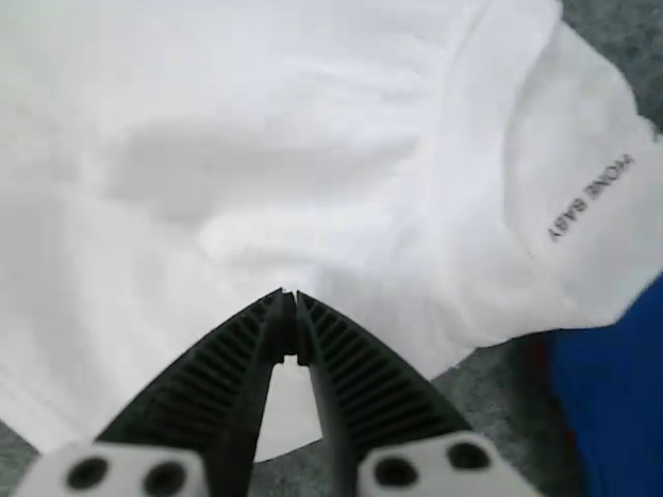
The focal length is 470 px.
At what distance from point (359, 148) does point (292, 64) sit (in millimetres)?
29

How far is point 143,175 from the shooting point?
13.5 centimetres

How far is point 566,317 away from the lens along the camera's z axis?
0.422 feet

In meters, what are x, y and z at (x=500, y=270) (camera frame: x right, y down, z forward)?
(0.050, 0.008, 0.135)

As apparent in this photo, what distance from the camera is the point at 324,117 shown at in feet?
0.435

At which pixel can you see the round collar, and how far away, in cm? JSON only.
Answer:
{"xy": [549, 154], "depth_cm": 13.3}

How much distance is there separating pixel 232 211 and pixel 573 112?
10.2cm

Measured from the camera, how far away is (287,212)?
0.141 m

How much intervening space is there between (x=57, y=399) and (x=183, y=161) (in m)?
0.097

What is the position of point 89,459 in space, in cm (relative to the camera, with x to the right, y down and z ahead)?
(-3.7, 3.4, 7.3)

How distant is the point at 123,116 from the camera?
0.425 ft

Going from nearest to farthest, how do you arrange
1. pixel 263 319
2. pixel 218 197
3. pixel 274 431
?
pixel 263 319
pixel 218 197
pixel 274 431

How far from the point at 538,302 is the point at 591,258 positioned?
1.8 centimetres

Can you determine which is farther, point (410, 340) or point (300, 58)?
point (410, 340)

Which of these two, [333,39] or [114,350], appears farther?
[114,350]

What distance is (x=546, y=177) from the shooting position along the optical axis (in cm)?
13.3

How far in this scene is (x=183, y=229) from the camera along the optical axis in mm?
143

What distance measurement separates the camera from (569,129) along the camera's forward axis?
5.24 inches
